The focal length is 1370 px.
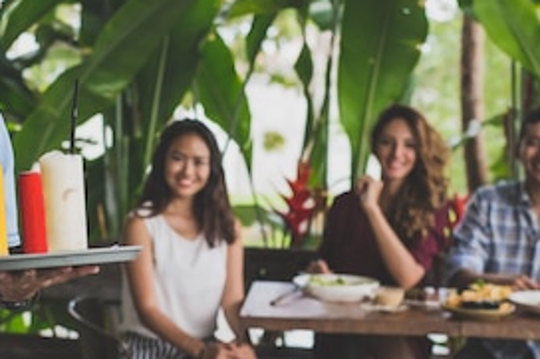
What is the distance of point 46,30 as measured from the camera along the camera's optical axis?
14.8ft

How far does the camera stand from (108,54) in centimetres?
386

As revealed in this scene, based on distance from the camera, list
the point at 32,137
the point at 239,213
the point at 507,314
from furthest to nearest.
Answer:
the point at 239,213
the point at 32,137
the point at 507,314

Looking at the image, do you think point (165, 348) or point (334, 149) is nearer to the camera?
point (165, 348)

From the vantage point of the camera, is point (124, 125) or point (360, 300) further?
point (124, 125)

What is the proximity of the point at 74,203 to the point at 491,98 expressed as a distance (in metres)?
5.09

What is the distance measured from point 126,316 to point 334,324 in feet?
2.31

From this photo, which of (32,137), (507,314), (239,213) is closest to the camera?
(507,314)

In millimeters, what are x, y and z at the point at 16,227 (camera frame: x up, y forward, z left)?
(-67, 1920, 358)

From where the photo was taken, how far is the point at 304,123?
469cm

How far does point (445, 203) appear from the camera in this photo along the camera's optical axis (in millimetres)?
3923

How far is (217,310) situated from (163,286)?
160 millimetres

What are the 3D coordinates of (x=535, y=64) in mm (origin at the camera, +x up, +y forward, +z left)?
(343, 4151, -793)

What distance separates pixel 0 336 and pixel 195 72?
1004 millimetres

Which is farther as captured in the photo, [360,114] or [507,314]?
[360,114]

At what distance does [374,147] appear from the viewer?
12.5ft

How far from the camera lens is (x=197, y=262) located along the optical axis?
362 cm

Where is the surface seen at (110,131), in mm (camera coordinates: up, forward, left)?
(154, 4423, 518)

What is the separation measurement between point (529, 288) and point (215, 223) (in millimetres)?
852

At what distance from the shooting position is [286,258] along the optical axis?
431cm

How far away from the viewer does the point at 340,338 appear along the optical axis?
3475 millimetres

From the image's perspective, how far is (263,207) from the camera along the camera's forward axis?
4.83m

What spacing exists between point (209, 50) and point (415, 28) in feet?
2.45
